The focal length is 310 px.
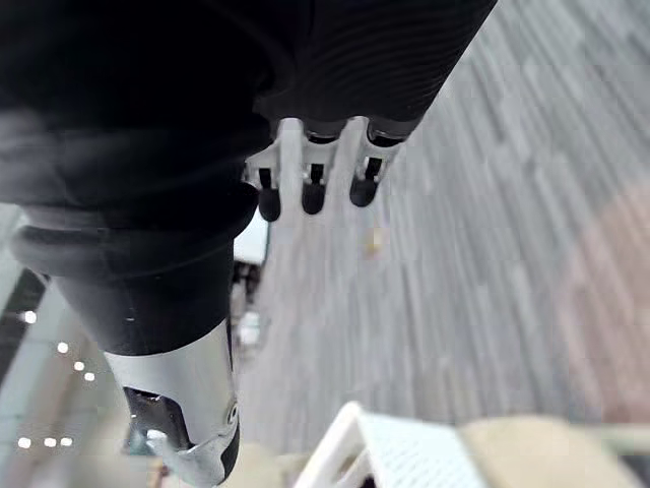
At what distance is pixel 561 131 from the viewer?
77.1cm

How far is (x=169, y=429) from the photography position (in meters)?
0.07

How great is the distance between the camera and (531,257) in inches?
30.47

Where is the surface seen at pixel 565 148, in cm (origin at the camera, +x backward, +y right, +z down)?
(-75.3, 61.4, -26.5)

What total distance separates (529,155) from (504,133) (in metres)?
0.13

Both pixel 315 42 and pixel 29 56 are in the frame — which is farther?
pixel 315 42

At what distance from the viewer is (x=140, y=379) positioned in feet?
0.20

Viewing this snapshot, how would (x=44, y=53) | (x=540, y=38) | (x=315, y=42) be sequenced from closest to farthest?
(x=44, y=53)
(x=315, y=42)
(x=540, y=38)

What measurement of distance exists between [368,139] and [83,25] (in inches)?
3.74

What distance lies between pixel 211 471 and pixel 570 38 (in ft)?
3.83

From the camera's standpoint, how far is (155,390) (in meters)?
0.07

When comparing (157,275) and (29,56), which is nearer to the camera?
(29,56)

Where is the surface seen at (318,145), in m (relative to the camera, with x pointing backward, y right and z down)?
(-0.148, 0.001, -0.053)

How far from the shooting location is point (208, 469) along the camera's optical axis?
0.11 metres

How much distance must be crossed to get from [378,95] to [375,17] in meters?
0.02

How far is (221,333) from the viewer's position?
7.1 cm

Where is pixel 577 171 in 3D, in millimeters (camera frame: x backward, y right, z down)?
(-721, 617, -201)

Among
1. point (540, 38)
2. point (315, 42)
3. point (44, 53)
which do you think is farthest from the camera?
point (540, 38)

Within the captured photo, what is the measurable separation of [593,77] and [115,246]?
1056 millimetres

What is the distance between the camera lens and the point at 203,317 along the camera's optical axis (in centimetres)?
6.3

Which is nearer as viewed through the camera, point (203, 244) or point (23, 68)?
point (23, 68)

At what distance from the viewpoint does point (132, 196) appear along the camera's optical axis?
41mm
